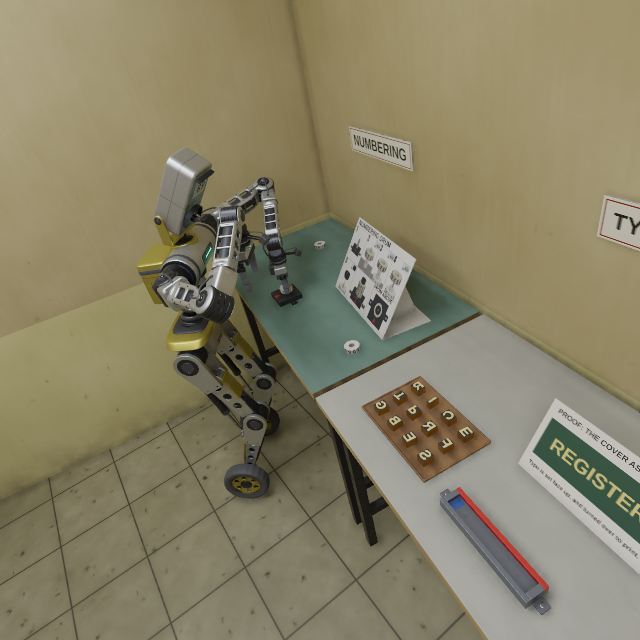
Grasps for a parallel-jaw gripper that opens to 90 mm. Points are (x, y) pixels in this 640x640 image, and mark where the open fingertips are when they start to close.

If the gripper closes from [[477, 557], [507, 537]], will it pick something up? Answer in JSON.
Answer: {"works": true}

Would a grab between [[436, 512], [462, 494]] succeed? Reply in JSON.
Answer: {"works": false, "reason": "off_balance"}

